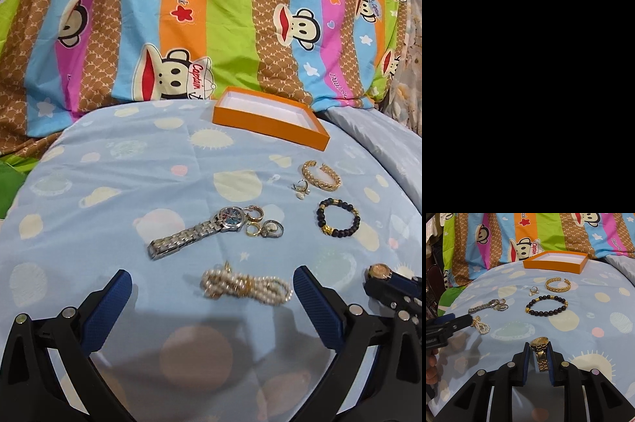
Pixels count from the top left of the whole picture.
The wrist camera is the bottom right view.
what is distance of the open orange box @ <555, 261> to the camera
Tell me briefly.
Around 10.3 inches.

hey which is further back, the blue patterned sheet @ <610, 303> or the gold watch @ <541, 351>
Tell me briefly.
Farther: the blue patterned sheet

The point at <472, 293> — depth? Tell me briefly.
I'd estimate 12.3 inches.

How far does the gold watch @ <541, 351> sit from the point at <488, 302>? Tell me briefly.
The distance is about 7.6 inches.

